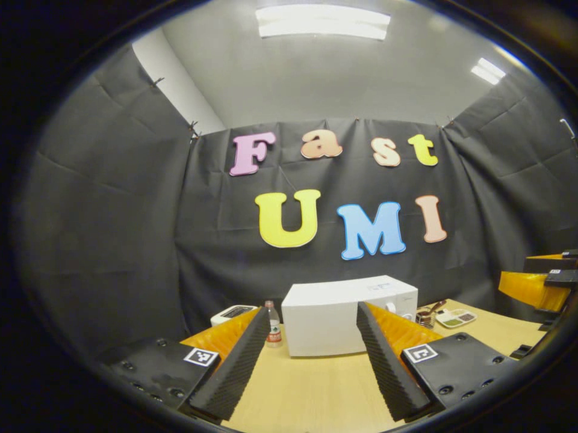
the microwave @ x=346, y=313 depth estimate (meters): 0.497
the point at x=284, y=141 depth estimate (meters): 1.168
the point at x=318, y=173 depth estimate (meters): 1.071
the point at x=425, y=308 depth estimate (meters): 0.587
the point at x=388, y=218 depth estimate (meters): 0.960
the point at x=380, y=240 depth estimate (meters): 0.943
